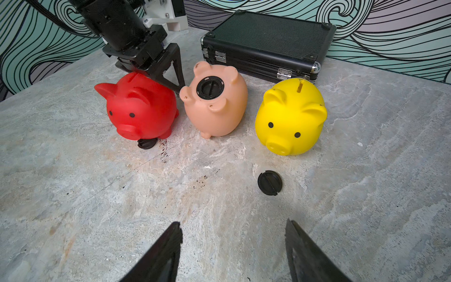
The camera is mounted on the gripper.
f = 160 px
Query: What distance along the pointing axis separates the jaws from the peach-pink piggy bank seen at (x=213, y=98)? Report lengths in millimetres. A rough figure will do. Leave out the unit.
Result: 176
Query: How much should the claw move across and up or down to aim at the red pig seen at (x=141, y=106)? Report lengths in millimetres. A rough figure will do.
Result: 141 to the left; 20 up
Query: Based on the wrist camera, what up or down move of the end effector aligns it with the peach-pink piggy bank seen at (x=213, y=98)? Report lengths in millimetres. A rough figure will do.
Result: 33 up
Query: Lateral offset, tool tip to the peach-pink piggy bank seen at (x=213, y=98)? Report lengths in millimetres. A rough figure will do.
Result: 25 to the left
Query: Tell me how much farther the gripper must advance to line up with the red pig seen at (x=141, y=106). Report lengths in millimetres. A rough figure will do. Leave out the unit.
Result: 181
